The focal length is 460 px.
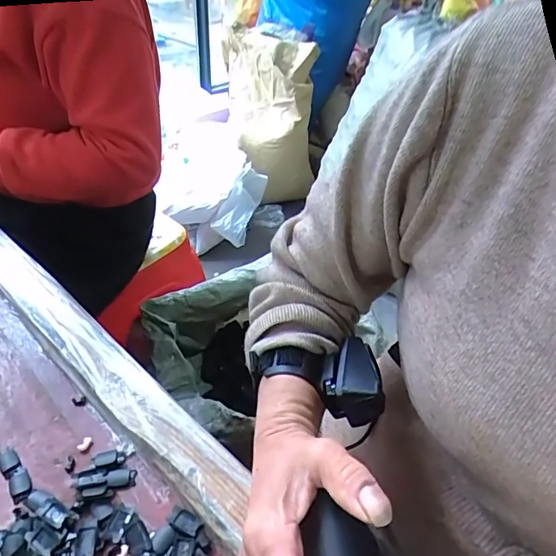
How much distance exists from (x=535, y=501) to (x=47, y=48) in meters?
0.617

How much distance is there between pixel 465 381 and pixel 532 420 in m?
0.034

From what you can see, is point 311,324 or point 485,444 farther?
point 311,324

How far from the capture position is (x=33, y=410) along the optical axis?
381mm

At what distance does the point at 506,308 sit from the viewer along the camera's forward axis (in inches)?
8.80

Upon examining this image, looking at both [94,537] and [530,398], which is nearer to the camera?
[530,398]

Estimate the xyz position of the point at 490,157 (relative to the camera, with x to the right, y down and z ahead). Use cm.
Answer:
(10.5, -6.0, 22.6)

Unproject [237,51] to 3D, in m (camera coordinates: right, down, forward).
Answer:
(-0.140, -0.776, 1.561)

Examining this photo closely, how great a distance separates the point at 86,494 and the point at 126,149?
0.388 metres

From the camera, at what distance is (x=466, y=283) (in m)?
0.236

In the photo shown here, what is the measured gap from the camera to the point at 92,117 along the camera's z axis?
0.551m

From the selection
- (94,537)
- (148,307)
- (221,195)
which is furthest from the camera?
(221,195)

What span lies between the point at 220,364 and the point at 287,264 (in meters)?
0.566

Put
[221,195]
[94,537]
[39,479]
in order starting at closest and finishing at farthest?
[94,537] → [39,479] → [221,195]

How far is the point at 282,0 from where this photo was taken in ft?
5.068

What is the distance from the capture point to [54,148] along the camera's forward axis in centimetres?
55.5

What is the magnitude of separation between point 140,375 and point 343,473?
0.759 ft

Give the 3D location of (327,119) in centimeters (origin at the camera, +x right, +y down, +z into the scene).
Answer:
(20.8, -66.4, 190.7)

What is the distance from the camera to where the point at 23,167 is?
0.566m

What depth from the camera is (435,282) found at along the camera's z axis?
25.8 cm

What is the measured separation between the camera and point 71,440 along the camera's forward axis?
0.360 m

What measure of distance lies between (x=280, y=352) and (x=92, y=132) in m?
0.396

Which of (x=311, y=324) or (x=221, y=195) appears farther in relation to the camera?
(x=221, y=195)
